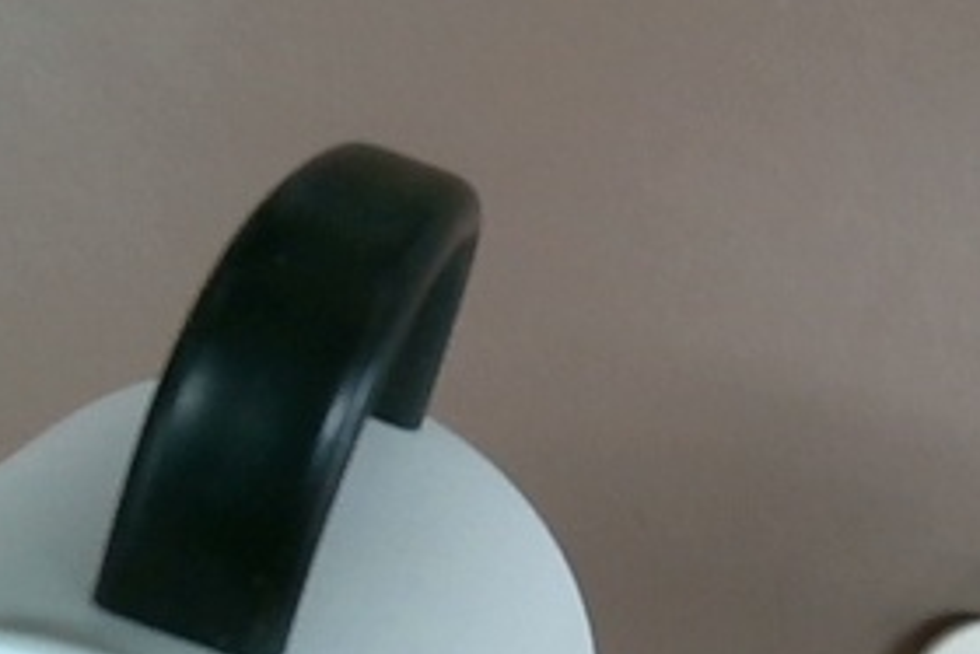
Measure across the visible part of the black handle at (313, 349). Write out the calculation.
True span ≈ 4.5 cm
Edge pixels: (190, 637), (396, 155)
Span in pixels = √((396 − 190)² + (637 − 155)²) = 524 px
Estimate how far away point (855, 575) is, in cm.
49.9
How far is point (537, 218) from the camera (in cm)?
46.3
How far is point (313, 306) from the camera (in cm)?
10.6
